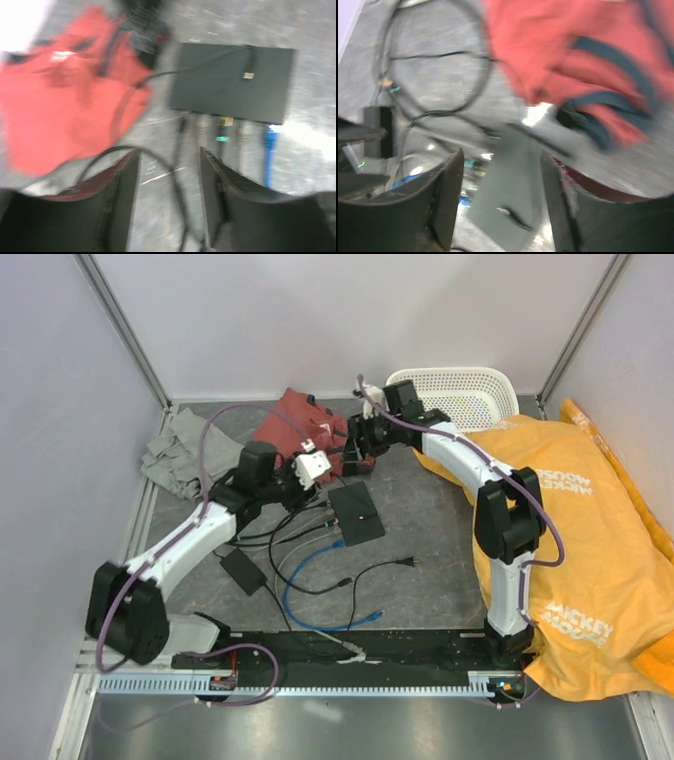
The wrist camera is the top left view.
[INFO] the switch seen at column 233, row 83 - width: 0.10 metres
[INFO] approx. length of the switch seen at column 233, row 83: 0.15 metres
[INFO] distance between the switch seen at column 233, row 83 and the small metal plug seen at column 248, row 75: 0.02 metres
